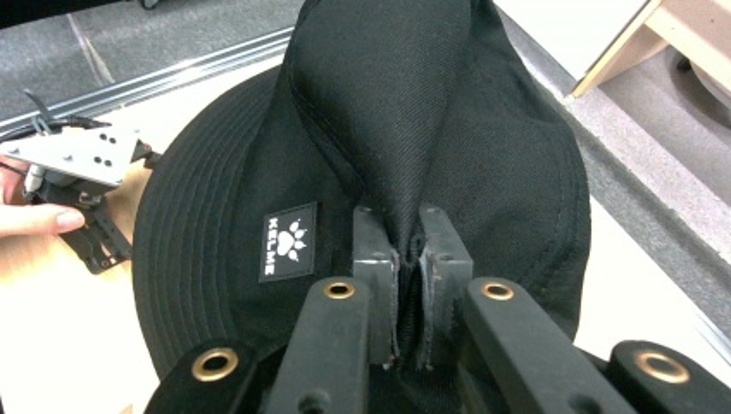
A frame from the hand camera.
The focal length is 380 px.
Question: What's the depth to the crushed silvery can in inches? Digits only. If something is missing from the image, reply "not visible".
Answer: not visible

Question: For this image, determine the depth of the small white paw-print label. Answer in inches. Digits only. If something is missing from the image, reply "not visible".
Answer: 5.8

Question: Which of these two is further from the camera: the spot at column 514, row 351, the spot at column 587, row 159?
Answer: spot at column 587, row 159

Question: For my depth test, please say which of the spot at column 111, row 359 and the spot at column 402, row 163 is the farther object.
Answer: spot at column 111, row 359

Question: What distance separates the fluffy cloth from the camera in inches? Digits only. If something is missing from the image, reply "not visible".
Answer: not visible

